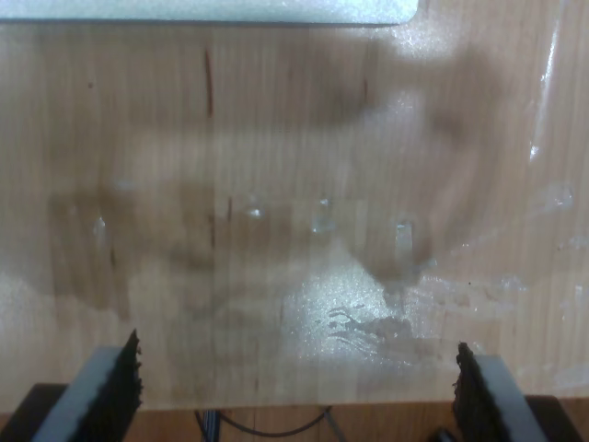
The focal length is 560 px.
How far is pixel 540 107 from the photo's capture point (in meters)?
0.157

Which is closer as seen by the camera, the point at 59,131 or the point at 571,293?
the point at 59,131

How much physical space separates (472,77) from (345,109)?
0.116 feet

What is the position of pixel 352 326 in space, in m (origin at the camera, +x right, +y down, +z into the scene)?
(0.015, 0.032, 0.168)

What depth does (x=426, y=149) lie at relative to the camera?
156 mm

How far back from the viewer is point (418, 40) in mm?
147

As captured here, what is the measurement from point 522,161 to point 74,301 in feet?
0.432

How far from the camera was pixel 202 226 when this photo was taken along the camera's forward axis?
0.506 ft

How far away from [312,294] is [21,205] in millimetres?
82

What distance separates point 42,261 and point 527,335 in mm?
145

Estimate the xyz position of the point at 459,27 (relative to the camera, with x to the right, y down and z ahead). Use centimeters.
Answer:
(4.1, -5.0, 14.8)

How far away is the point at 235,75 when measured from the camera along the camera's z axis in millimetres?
144

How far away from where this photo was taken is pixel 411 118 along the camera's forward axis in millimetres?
153

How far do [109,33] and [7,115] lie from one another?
0.108 ft

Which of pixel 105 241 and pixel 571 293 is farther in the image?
pixel 571 293

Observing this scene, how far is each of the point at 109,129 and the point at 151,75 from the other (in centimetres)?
1.7

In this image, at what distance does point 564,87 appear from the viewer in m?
0.156

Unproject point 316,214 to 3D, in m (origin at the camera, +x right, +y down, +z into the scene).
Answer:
(0.004, -0.001, 0.157)

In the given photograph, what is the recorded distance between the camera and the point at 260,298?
0.532ft

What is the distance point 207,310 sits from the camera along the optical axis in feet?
0.529

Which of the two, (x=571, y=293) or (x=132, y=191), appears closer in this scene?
(x=132, y=191)
